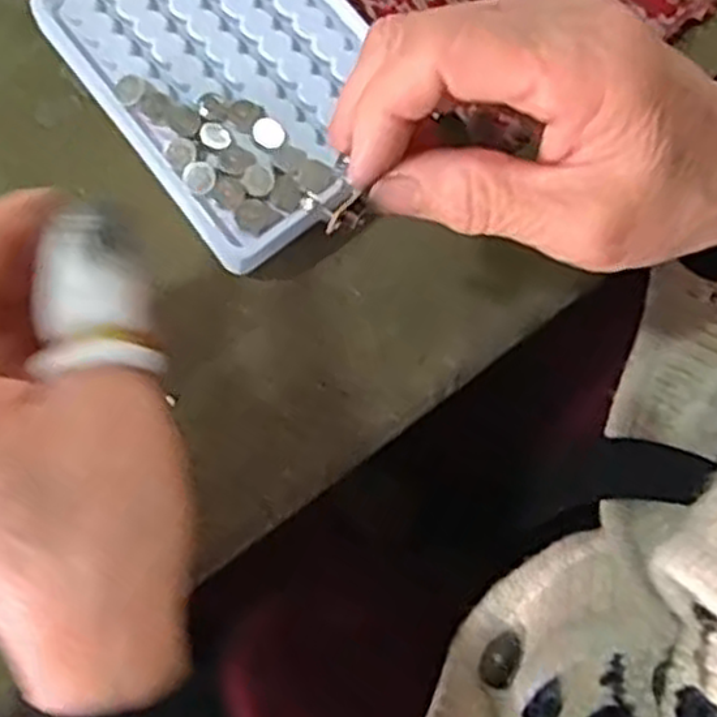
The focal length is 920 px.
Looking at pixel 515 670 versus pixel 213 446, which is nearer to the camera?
pixel 213 446

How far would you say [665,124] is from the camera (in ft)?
0.72

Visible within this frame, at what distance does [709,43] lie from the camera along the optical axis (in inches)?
15.00

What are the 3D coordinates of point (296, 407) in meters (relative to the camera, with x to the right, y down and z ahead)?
(-0.023, 0.017, 0.335)

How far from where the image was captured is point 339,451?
0.33 metres

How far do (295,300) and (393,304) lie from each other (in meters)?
0.04

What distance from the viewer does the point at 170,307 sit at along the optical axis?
333 mm

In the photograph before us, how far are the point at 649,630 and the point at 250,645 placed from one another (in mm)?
147

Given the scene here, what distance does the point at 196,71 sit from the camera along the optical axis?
32.5 cm

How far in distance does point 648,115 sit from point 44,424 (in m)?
0.16

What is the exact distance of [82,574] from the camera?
21.6 centimetres

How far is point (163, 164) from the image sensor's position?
0.32 m

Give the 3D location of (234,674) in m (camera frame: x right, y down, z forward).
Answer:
(-0.048, 0.117, 0.364)

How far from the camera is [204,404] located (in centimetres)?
33.0

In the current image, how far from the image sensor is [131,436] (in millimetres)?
230

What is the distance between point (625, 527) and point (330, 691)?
0.13 metres

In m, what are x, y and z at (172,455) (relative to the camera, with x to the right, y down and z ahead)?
(-0.047, 0.024, 0.236)

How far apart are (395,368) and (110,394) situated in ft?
0.44

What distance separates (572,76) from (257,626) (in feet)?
0.85

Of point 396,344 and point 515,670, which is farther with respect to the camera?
point 515,670
